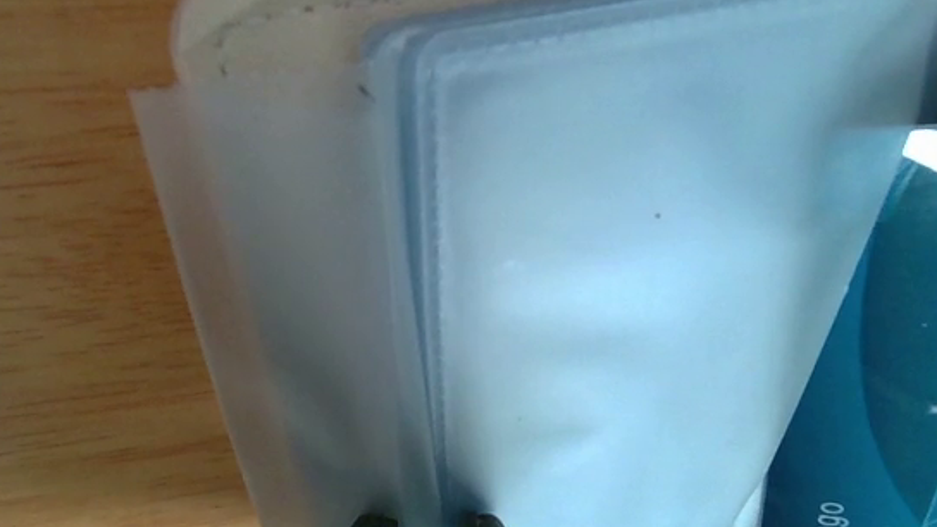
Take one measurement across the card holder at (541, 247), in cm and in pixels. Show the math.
Actual span ≈ 8.2 cm
Opposite edges: (217, 388), (879, 205)
Apparent span = sqrt((879 - 217)^2 + (388 - 205)^2) = 687 px
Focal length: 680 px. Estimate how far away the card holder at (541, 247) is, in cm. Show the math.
Depth = focal length * actual span / apparent span = 680 * 8.2 / 687 = 8.1 cm
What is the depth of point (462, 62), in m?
0.061
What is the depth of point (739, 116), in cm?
7.2
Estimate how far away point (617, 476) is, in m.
0.100
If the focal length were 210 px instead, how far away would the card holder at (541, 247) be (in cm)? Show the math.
Depth = focal length * actual span / apparent span = 210 * 8.2 / 687 = 2.5 cm
